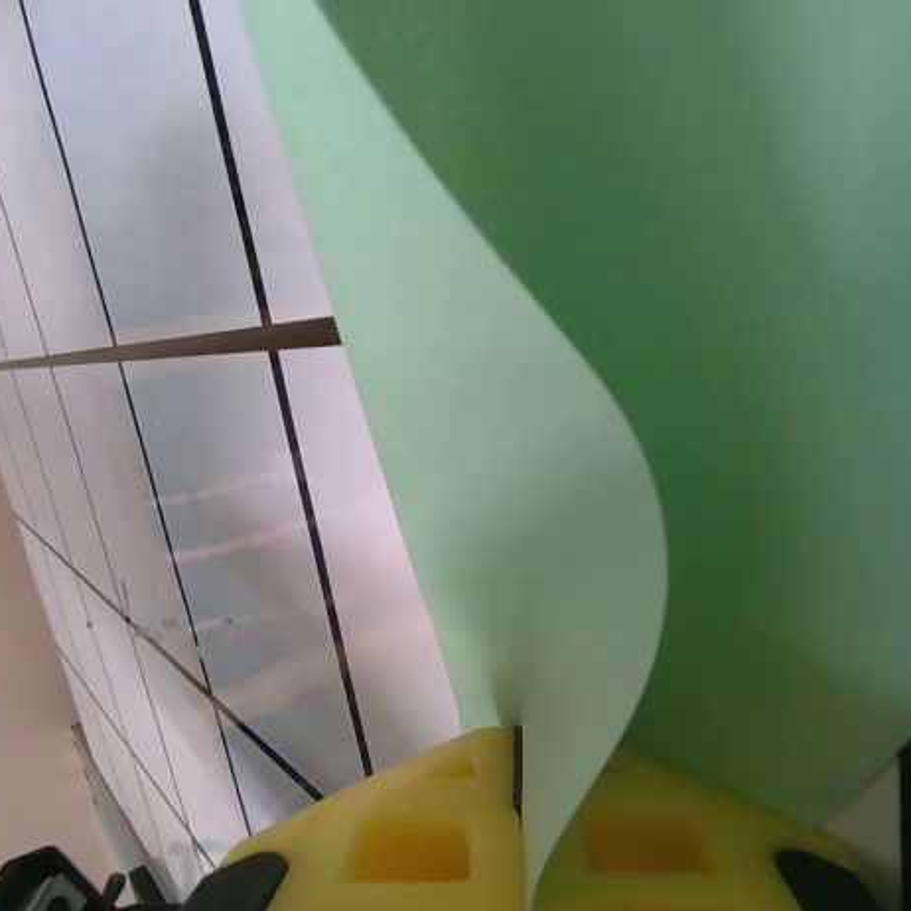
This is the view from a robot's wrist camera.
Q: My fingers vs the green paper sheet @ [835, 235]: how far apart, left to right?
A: Right 0.7 in
